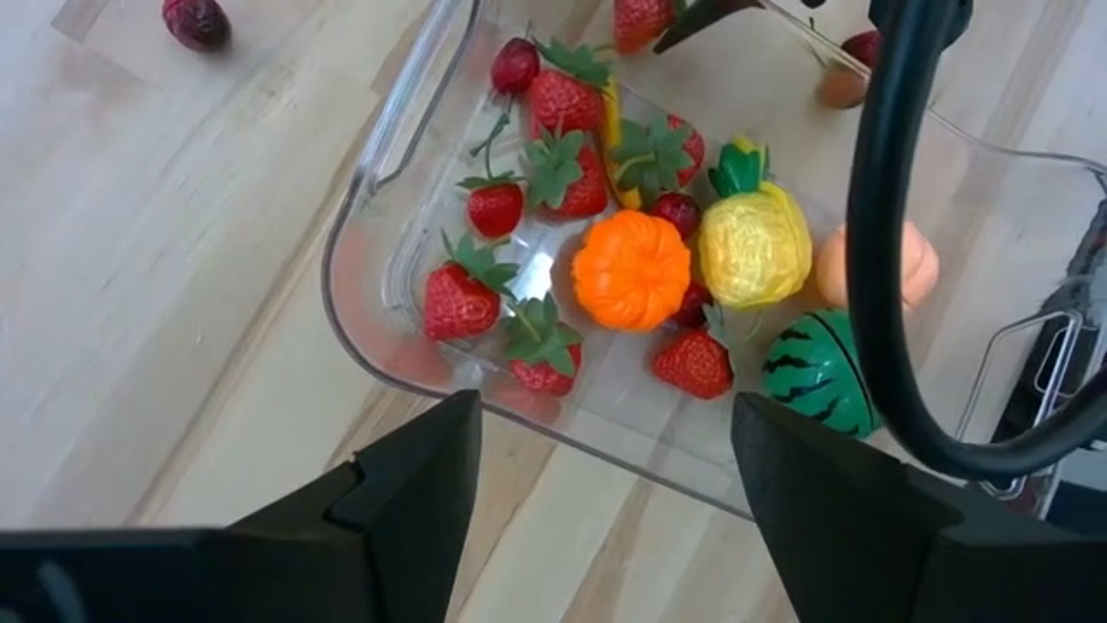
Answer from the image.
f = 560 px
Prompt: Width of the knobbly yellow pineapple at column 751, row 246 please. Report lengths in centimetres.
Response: 4.3 centimetres

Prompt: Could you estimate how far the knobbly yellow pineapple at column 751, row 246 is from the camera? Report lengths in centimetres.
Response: 23.6 centimetres

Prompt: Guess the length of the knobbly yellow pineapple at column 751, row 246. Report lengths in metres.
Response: 0.073 metres

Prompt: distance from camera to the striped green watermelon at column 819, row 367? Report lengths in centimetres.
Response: 23.4 centimetres

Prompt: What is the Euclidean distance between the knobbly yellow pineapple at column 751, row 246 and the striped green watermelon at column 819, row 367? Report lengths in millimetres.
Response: 58 millimetres

